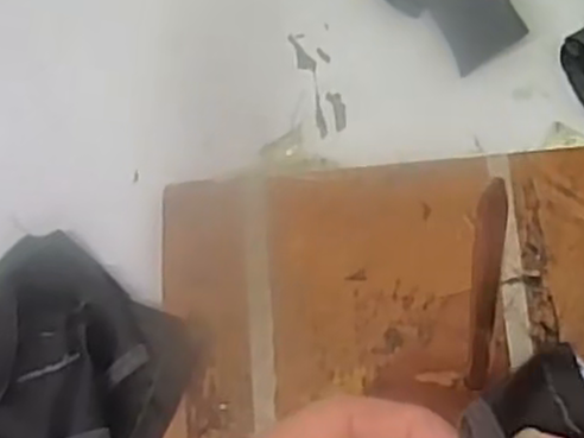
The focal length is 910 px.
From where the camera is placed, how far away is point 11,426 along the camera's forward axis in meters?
0.361

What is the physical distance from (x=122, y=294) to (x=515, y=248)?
0.519 feet

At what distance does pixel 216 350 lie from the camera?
0.365m

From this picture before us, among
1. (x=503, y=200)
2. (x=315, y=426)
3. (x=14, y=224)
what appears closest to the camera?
(x=315, y=426)

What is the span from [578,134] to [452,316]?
0.313ft

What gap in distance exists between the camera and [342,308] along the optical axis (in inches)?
14.22

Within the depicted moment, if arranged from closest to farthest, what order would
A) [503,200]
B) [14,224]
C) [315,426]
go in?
1. [315,426]
2. [503,200]
3. [14,224]

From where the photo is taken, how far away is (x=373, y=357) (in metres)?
0.355

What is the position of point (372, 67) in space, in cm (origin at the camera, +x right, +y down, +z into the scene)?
(3.5, -6.7, 39.8)

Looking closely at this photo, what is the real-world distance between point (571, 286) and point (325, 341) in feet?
0.322

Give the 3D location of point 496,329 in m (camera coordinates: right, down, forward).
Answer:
(0.079, 0.043, 0.350)

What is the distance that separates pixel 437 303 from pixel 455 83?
0.328 ft

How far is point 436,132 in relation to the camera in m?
0.385

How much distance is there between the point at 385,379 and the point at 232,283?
72 mm

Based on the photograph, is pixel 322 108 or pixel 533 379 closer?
pixel 533 379

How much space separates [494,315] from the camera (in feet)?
1.152

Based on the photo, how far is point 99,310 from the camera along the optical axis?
0.378 m

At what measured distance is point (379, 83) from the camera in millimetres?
396

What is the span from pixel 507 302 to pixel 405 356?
45mm

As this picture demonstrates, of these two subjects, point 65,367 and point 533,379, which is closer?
point 533,379

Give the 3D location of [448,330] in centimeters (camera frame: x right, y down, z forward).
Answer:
(6.1, 4.3, 35.3)

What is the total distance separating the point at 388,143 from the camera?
0.386 metres

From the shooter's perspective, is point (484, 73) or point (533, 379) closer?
point (533, 379)
